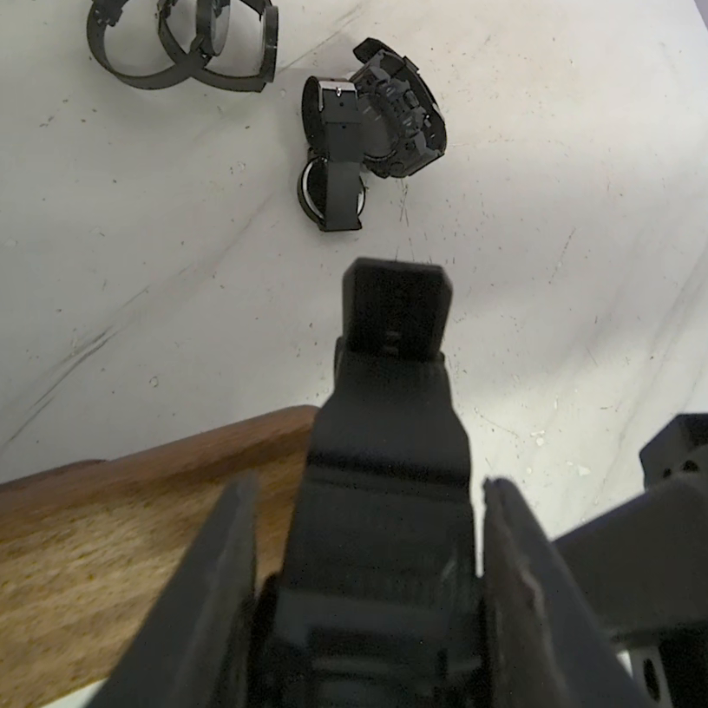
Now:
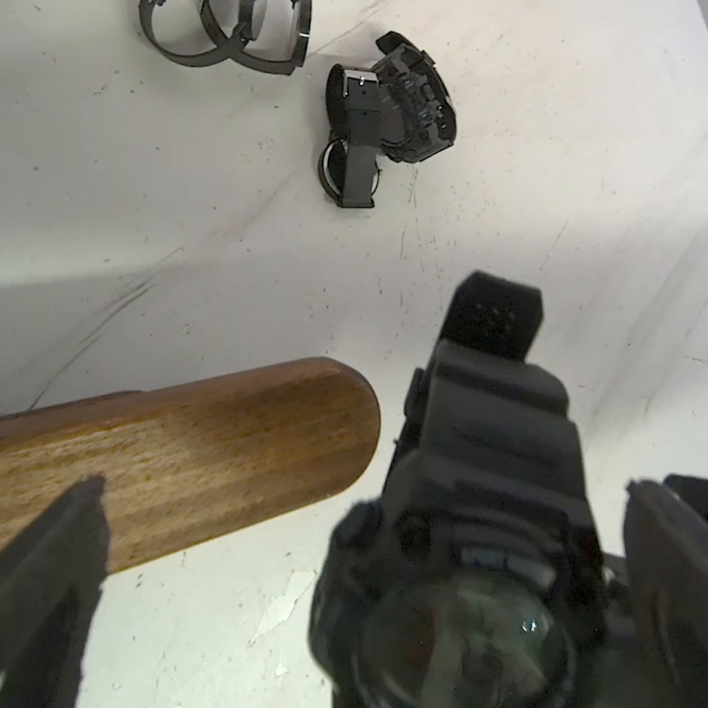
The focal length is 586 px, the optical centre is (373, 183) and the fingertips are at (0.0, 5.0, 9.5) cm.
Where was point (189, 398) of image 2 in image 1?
[141, 472]
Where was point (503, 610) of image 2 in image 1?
out of view
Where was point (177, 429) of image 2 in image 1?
[125, 512]
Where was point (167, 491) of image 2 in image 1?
[116, 590]
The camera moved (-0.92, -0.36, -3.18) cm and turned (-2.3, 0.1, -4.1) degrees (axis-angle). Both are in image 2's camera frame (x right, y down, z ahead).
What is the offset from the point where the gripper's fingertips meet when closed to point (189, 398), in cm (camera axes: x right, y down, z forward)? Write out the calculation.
In image 1: (141, 472)
Lens distortion: small
Without the rotation = (141, 472) rotated by (2.3, -0.1, 4.1) degrees = (125, 427)
Shift in x = 125 - 189 = -64 px
Pixels from centre = 125 - 373 = -248 px
Depth = (focal length * move right - pixels from centre * move ahead) / shift = (586 * (-0.92) - (-248) * (-3.18)) / (-64) = (-539.12 - 788.64) / (-64) = -1327.76 / (-64) = 20.7 cm
Right of the camera ≈ -6.5 cm
Down from the camera ≈ 7.1 cm
From the fingertips = (right, down, depth) - fingertips = (-6.5, 7.1, 20.7) - (0.0, 5.0, 9.5) = (-6.5, 2.1, 11.2) cm
Between the fingers? no
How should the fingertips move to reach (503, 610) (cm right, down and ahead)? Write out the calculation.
In image 1: out of view, so can't triangulate
Depth ≈ 9.6 cm
Right of the camera ≈ 2.1 cm
Down from the camera ≈ 6.5 cm
From the fingertips = (right, down, depth) - fingertips = (2.1, 6.5, 9.6) - (0.0, 5.0, 9.5) = (2.1, 1.5, 0.1) cm
Between the fingers? maybe
